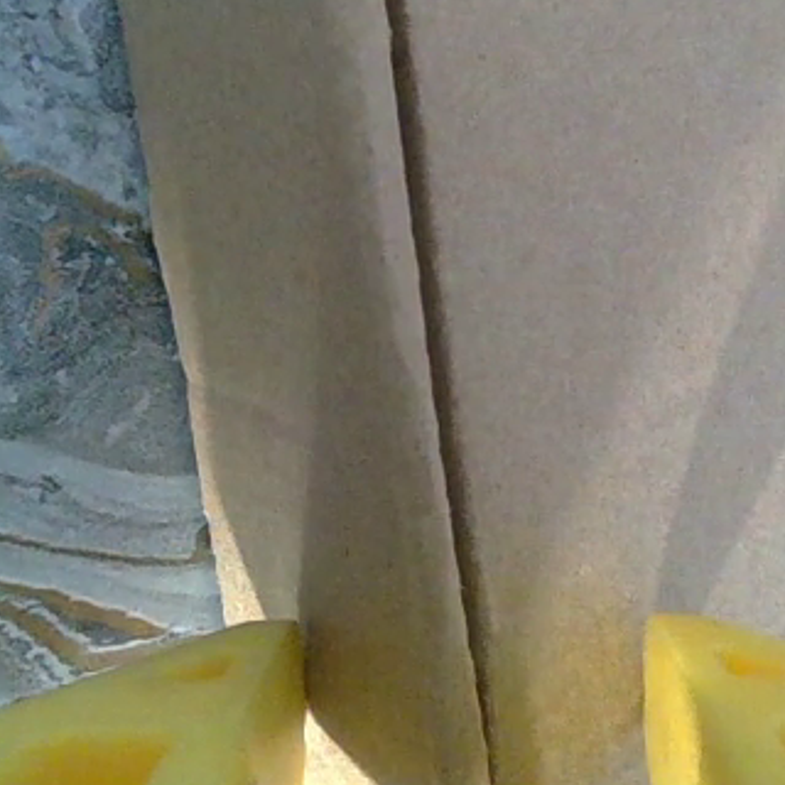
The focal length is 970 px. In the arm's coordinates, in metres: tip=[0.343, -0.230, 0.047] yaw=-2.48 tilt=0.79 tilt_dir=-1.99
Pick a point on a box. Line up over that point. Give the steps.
Box: pixel (668, 128)
Going straight down, the gripper lands at: (467, 670)
Offset right in the image ≈ 0.012 m
Offset up in the image ≈ 0.051 m
Image right, in the arm's axes = (cos(yaw), sin(yaw)) = (cos(-2.48), sin(-2.48)) = (-0.789, -0.614)
Image up, in the arm's axes = (-sin(yaw), cos(yaw)) = (0.614, -0.789)
Move = offset right × image right + offset up × image up = 0.012 × (-0.789, -0.614) + 0.051 × (0.614, -0.789) = (0.022, -0.048) m
Goal = tip + move = (0.343, -0.230) + (0.022, -0.048) = (0.365, -0.278) m
Distance to move = √(0.022² + (-0.048)²) = 0.053 m
Lined up before the move (within 0.02 m)? 0.053 ≥ 0.02, so no
